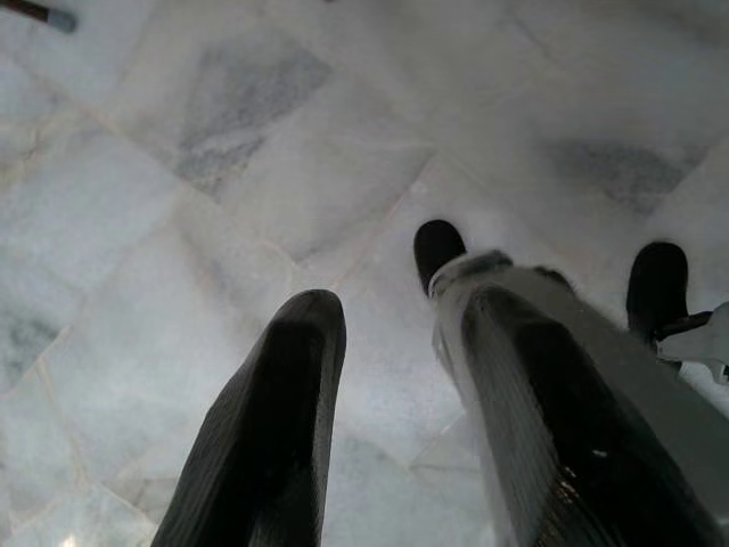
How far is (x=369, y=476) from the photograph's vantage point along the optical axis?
2.280ft

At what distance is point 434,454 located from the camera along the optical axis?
0.684 metres

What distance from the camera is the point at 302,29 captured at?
646mm

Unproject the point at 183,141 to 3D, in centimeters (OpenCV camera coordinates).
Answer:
(-26.8, -19.4, 67.4)

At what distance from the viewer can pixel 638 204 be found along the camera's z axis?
634 millimetres

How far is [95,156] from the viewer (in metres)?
0.689

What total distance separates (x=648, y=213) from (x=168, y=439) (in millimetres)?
779

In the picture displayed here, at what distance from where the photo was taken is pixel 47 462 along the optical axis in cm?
73.2

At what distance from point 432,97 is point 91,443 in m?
0.737

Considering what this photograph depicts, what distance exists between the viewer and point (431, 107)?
25.20 inches

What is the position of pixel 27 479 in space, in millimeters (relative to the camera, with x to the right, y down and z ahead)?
(-542, 327, 737)

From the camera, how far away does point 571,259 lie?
2.117 ft

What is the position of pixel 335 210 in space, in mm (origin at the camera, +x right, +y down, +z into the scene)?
(-46, -91, 664)

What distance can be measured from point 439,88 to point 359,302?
320 mm

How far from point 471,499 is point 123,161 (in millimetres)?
723

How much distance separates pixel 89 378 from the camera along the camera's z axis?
0.716 meters

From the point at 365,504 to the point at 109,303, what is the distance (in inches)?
19.45

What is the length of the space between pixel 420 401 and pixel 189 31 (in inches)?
24.86
